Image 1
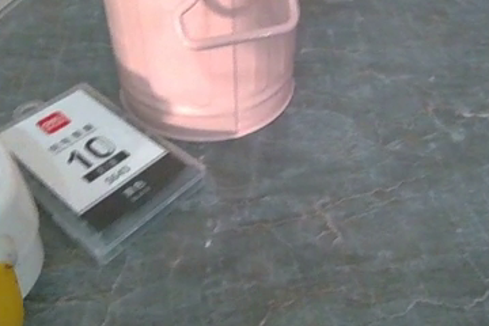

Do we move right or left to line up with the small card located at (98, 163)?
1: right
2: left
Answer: 2: left
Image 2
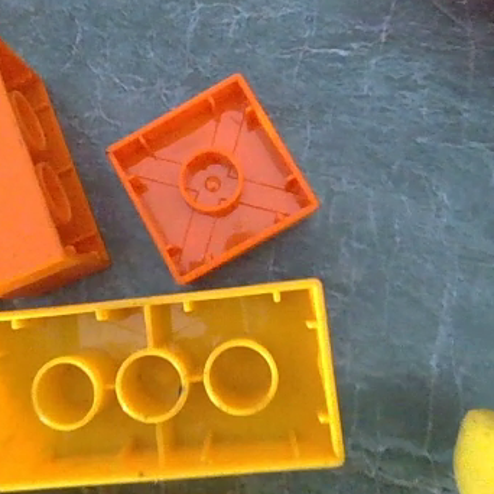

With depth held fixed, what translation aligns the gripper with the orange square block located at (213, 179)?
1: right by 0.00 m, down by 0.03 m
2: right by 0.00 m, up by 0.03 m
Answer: 2: right by 0.00 m, up by 0.03 m
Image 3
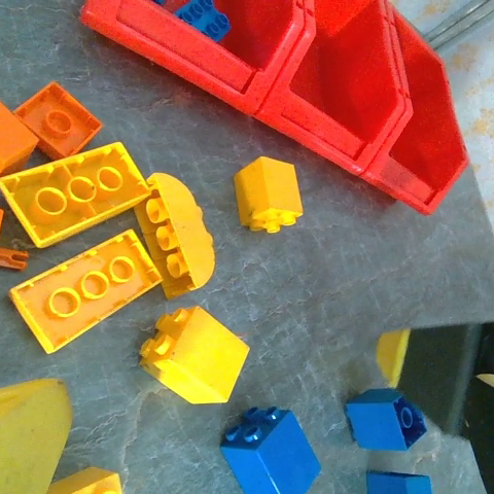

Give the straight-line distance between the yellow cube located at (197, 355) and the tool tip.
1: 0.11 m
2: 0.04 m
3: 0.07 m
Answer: 1: 0.11 m
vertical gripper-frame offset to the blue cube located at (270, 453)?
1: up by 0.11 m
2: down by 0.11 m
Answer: 2: down by 0.11 m
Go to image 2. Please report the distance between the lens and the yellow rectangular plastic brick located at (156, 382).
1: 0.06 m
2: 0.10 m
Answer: 2: 0.10 m
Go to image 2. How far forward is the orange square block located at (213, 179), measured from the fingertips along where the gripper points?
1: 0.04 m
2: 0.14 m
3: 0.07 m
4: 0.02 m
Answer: 1: 0.04 m
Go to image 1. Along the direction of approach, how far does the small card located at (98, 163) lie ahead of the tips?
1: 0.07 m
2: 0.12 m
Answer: 2: 0.12 m
